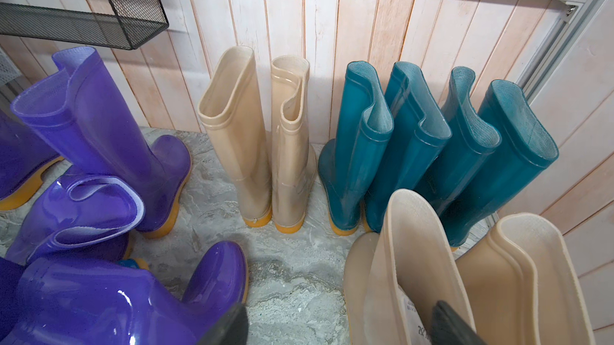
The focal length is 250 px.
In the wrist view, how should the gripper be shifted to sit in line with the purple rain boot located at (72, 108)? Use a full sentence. To aim the arm at the purple rain boot located at (72, 108), jog it 30.3 cm to the left and 2.7 cm up.
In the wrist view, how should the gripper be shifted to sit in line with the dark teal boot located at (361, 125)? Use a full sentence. To aim the arm at the dark teal boot located at (361, 125), jog it 2.3 cm to the right and 0.1 cm up.
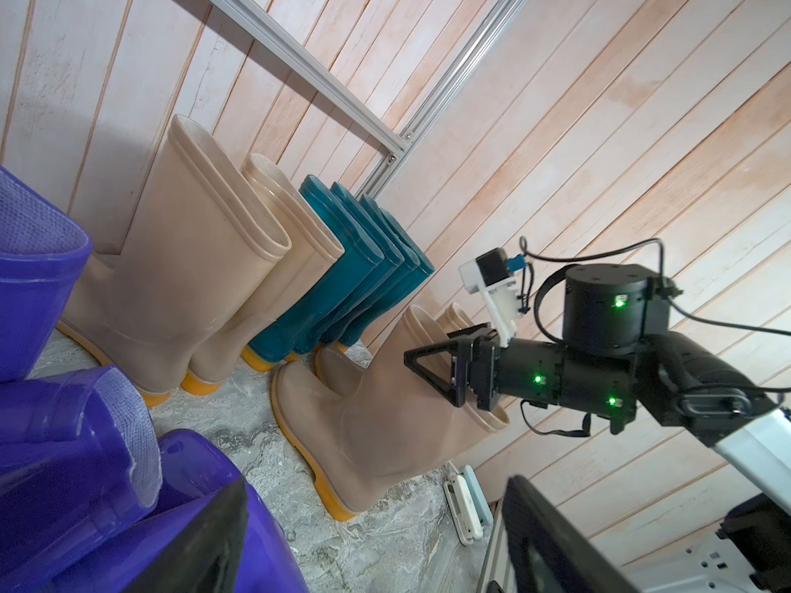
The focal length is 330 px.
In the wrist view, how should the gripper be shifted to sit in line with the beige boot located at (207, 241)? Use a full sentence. To aim the arm at the beige boot located at (207, 241), jog it 14.6 cm to the left and 0.2 cm up.
